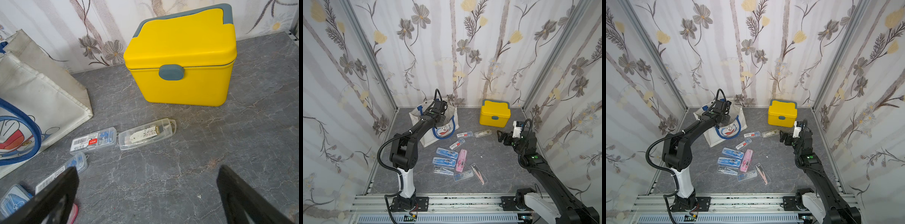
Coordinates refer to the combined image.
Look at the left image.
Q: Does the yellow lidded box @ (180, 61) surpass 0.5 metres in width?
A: no
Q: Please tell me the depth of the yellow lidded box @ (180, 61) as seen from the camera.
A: 24.5 centimetres.
